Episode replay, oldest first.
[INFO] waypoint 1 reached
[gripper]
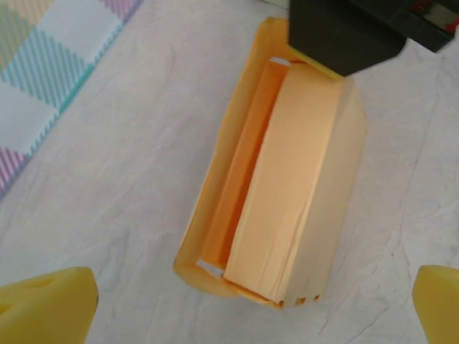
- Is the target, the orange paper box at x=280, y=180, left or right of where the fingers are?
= right
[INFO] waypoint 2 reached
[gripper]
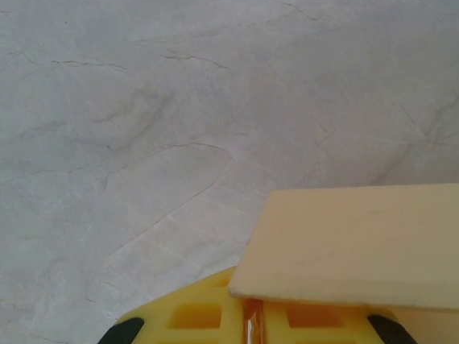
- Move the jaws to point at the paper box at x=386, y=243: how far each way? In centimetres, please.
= 2.9 to the right, 2.6 up
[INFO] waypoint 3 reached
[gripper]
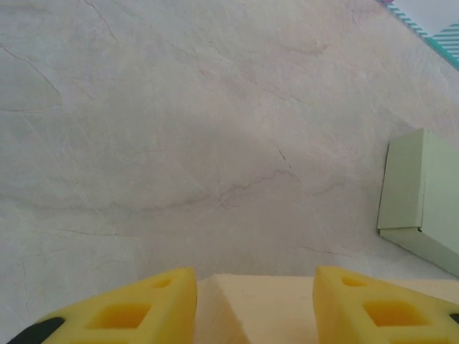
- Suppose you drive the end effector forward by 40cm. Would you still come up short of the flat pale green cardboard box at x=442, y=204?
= No.
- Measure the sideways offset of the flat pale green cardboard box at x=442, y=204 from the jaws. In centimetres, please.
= 17.1 to the right
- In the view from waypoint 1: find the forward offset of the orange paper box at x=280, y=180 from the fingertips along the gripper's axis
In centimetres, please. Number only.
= 8.9
